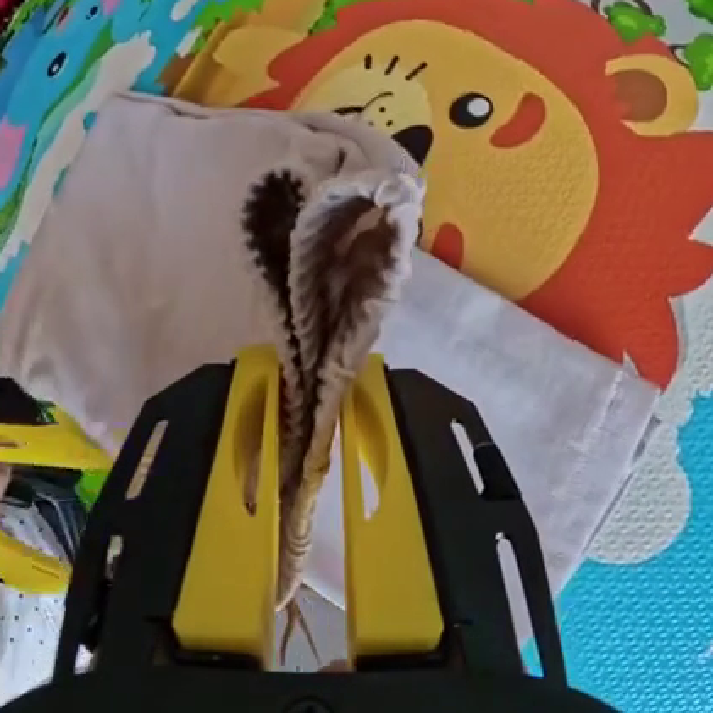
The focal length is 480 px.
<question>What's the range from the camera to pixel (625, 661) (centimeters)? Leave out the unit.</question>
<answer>28.1</answer>
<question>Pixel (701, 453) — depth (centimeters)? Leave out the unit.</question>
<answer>28.7</answer>
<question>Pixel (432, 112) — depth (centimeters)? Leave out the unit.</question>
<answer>40.6</answer>
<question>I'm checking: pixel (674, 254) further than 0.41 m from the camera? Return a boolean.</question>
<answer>False</answer>
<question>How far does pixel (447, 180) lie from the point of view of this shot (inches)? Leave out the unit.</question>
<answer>15.4</answer>
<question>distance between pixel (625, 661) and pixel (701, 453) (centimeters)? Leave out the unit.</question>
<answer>16.1</answer>
